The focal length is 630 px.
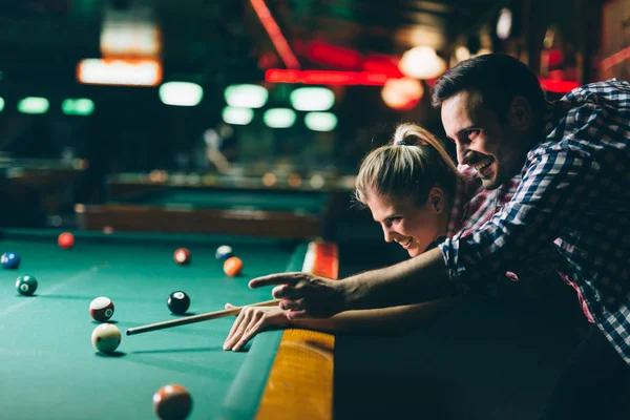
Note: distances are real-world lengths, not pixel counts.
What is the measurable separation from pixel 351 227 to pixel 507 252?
29.7 ft

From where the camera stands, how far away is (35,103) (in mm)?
13258

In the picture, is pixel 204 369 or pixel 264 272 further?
pixel 264 272

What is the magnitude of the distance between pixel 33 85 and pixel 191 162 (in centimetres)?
393

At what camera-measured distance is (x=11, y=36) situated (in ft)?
36.2

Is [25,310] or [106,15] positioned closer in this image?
[25,310]

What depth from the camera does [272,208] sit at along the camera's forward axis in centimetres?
617

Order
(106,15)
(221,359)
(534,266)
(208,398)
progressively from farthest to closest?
(106,15) > (534,266) > (221,359) > (208,398)

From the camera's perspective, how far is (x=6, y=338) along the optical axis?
63.3 inches

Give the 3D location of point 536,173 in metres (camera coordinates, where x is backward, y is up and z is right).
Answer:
(-1.34, 0.08, 0.47)

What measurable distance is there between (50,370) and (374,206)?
1308mm

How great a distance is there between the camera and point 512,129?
1586mm

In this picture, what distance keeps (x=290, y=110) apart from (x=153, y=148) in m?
3.38

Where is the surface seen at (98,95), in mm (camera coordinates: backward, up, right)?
(-12586, 2302, -4342)

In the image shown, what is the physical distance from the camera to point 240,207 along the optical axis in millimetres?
6035

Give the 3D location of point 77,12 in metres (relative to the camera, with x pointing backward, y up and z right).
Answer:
(-7.73, 2.43, -2.92)

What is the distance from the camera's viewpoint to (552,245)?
164 centimetres

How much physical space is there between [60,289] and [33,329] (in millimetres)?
615

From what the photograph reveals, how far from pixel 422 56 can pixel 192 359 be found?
6870 millimetres

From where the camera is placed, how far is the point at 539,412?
2.80 metres

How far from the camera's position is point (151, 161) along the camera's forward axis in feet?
43.4

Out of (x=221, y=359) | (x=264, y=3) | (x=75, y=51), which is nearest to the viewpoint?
(x=221, y=359)

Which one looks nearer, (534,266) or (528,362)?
(534,266)
